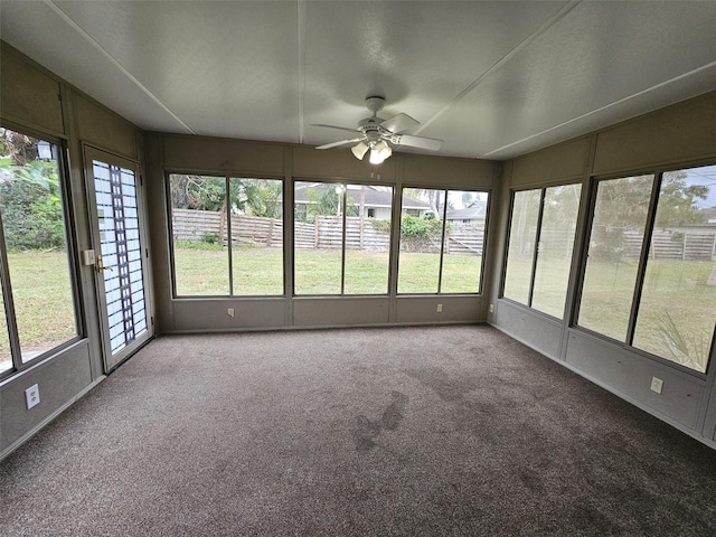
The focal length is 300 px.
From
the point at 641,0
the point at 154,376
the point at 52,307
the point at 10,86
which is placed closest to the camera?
the point at 641,0

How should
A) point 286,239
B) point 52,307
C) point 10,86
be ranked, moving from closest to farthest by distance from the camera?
point 10,86, point 52,307, point 286,239

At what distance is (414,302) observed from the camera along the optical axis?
467 cm

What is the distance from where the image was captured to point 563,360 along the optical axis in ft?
11.4

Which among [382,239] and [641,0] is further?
[382,239]

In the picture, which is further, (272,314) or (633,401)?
(272,314)

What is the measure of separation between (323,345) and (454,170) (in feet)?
10.4

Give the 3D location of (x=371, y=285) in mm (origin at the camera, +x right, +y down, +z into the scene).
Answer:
(216, 267, 4609)

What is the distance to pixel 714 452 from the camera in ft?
7.02

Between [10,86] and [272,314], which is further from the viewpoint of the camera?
[272,314]

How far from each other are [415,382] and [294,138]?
3161 mm

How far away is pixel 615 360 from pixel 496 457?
5.97 feet

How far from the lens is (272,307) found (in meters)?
4.26

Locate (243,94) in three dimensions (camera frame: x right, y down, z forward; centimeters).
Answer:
(-96, -146, 251)

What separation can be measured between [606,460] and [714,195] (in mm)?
2179

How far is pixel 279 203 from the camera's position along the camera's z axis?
13.5ft

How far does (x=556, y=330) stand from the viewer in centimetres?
360

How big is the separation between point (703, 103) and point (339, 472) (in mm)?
3760

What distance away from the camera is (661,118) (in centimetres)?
254

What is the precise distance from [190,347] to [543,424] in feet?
12.3

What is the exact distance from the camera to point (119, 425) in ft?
7.38

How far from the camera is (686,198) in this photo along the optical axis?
97.3 inches

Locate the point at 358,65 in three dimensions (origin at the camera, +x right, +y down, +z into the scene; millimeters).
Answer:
(4, -1359, 2000)
